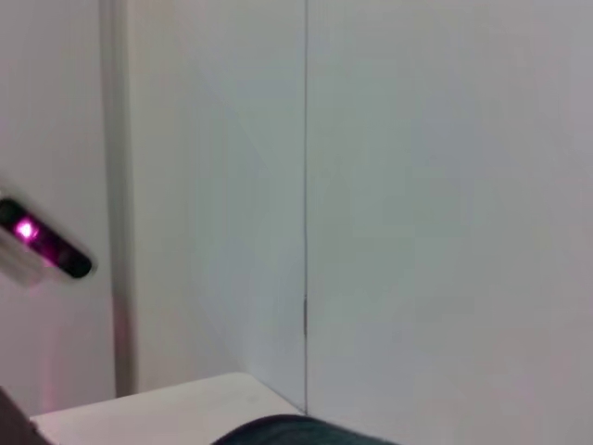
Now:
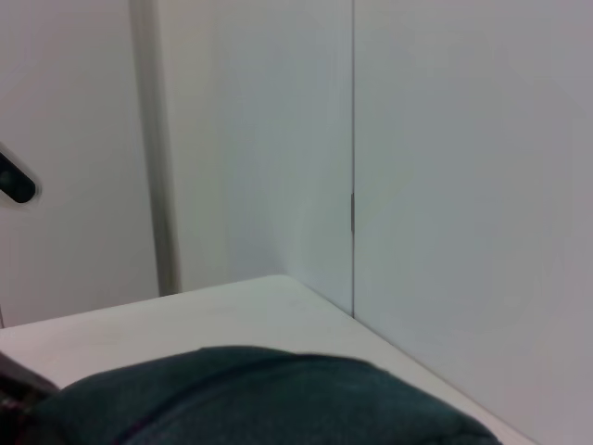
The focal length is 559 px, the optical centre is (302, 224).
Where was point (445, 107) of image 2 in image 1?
[380, 230]
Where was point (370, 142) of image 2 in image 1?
[320, 253]
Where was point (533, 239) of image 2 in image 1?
[452, 344]
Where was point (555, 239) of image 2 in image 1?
[469, 345]
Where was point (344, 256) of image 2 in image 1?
[298, 352]
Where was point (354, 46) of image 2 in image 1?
[306, 173]
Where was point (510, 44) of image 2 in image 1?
[426, 187]
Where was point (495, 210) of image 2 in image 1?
[422, 318]
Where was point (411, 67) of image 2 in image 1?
[353, 195]
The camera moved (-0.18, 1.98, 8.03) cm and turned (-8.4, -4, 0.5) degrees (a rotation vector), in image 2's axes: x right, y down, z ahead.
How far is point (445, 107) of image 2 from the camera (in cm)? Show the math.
Match in image 1: (380, 230)
Lens distortion: small
With the camera's turn undone = (380, 230) rotated by (8.4, 4, -0.5) degrees = (421, 146)
Parallax in y = 146 − 107 = 39 px
Pixels from centre = 146 − 224 = -78 px
Depth = (focal length × move down − pixels from centre × move ahead) ÷ parallax = (559 × 1.98 − (-78) × 8.03) ÷ 39 = (1106.82 − (-626.34)) ÷ 39 = 1733.16 ÷ 39 = 44.4 cm
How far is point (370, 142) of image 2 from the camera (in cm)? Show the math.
Match in image 1: (320, 253)
Lens distortion: small
With the camera's turn undone = (320, 253) rotated by (8.4, 4, -0.5) degrees = (359, 170)
Parallax in y = 170 − 142 = 28 px
Pixels from centre = 170 − 224 = -54 px
Depth = (focal length × move down − pixels from centre × move ahead) ÷ parallax = (559 × 1.98 − (-54) × 8.03) ÷ 28 = (1106.82 − (-433.62)) ÷ 28 = 1540.44 ÷ 28 = 55.0 cm
